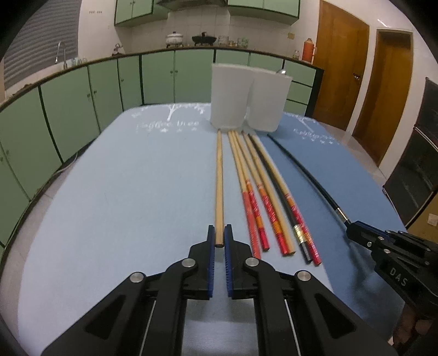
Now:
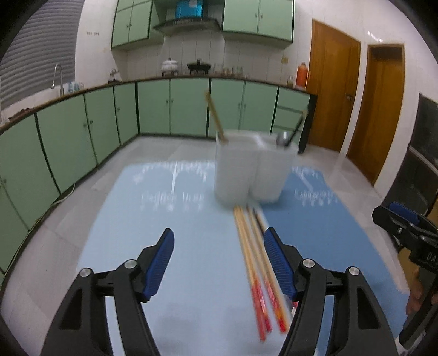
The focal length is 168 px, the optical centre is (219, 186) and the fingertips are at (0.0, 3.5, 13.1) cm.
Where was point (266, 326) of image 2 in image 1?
[262, 241]
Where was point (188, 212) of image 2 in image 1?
[181, 132]
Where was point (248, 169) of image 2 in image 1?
[242, 91]
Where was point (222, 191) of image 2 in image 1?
[217, 118]
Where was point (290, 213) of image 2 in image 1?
[288, 141]
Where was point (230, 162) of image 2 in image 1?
[223, 82]
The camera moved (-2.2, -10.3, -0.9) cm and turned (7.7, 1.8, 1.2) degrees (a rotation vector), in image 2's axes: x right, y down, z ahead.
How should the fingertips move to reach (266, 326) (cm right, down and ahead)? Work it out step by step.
Match in image 1: (262, 241)
Lens distortion: too large to triangulate
Depth ≈ 14.5 cm
Right of the camera ≈ 5.8 cm
Down from the camera ≈ 17.1 cm
Offset = (right, down, depth) − fingertips = (5.8, 17.1, 14.5) − (0.0, 3.5, 13.1) = (5.8, 13.6, 1.4) cm
Between the fingers? no
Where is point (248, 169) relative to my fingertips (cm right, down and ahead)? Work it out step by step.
Match in image 1: (242, 91)
Lens distortion: too large to triangulate
Depth ≈ 29.2 cm
Right of the camera = (x − centre x) × depth / focal length = (248 − 219) × 29.2 / 168 = 5.0 cm
Down from the camera = (y − centre y) × depth / focal length = (169 − 186) × 29.2 / 168 = -3.0 cm
Offset = (right, down, depth) − fingertips = (5.0, -3.0, 29.2) − (0.0, 3.5, 13.1) = (5.0, -6.5, 16.1) cm
Between the fingers? no
